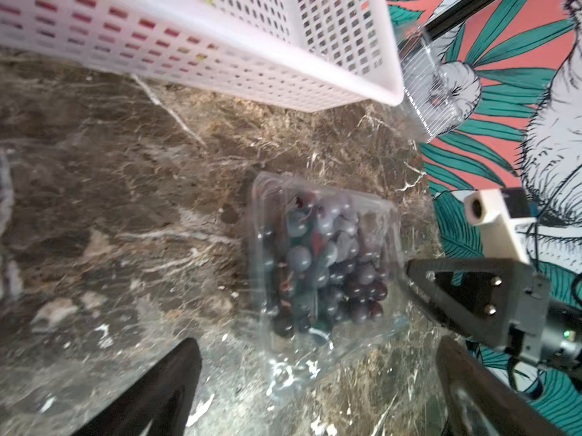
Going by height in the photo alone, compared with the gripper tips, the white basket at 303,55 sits higher.
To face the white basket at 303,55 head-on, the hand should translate 0.01 metres left and 0.10 metres up.
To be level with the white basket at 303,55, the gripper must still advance 0.10 metres.
